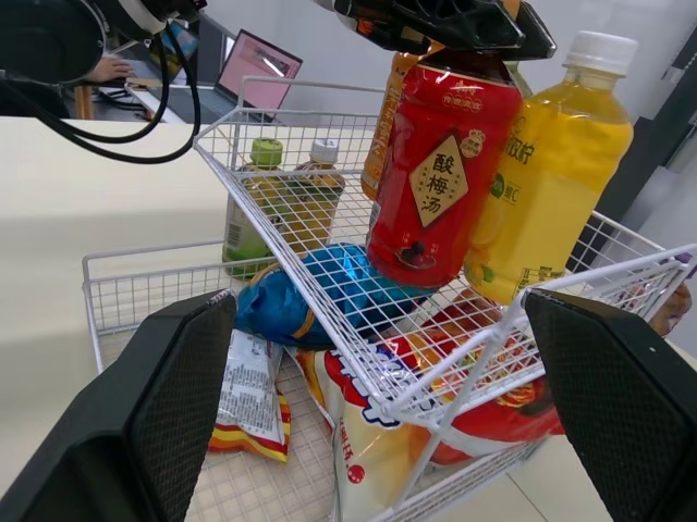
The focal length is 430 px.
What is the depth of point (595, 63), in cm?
20.2
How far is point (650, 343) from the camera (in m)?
0.069
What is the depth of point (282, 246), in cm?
24.2
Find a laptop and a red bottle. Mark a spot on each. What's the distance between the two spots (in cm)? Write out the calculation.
Laptop: at (245, 59), depth ≈ 133.4 cm
Red bottle: at (461, 100), depth ≈ 18.6 cm
Difference in the image plane ≈ 68.8 cm
Depth difference = 133.4 - 18.6 = 114.8 cm
Distance = sqrt(difference in the image plane^2 + depth difference^2) = sqrt(68.8^2 + 114.8^2) = 133.8 cm
